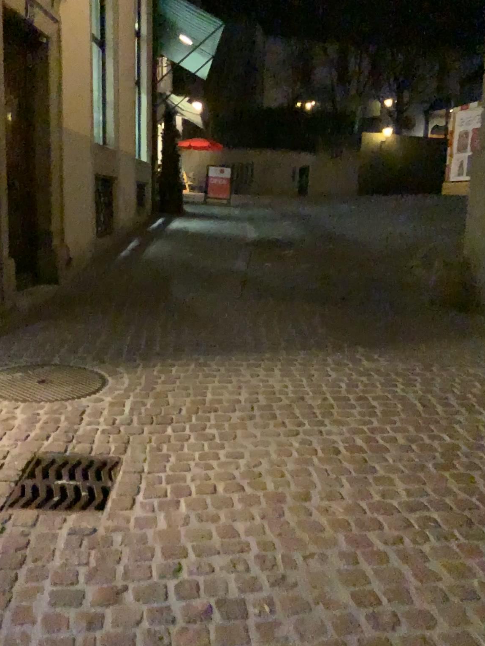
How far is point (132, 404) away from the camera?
3606 mm

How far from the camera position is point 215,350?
447 cm

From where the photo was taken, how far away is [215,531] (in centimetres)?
240

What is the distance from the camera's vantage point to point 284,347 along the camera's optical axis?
180 inches

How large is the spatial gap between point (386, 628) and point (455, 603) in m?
0.26

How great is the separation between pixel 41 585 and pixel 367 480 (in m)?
1.34

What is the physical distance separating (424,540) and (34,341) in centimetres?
310

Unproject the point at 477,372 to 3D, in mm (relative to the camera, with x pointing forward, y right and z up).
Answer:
(4161, 1451, -309)

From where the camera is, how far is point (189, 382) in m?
3.93

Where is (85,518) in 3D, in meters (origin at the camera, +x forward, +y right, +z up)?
(2.47, -0.58, -0.72)

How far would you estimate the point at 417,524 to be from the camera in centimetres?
245

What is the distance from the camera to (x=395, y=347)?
463 centimetres

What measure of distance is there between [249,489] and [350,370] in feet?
5.41

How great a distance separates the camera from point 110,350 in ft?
14.6

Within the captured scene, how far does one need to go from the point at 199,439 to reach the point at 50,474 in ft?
2.34

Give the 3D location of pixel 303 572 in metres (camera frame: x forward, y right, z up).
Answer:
(2.16, 0.19, -0.79)

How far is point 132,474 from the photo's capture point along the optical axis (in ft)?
9.32

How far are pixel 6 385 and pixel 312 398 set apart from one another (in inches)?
67.8
